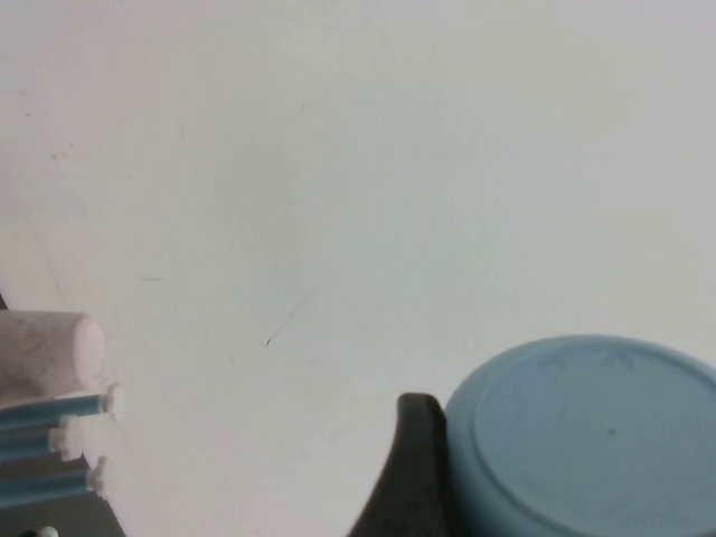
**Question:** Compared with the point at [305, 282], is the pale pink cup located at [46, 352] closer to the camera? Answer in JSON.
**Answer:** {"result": true}

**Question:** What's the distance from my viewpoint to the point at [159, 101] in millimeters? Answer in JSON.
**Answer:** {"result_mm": 550}

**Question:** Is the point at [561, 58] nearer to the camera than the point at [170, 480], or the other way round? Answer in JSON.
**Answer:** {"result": "point at [561, 58]"}

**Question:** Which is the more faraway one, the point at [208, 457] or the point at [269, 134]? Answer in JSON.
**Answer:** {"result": "point at [208, 457]"}

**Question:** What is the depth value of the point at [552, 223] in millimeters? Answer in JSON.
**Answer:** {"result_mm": 578}

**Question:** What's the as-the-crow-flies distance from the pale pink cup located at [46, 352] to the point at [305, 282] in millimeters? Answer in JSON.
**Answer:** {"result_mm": 228}

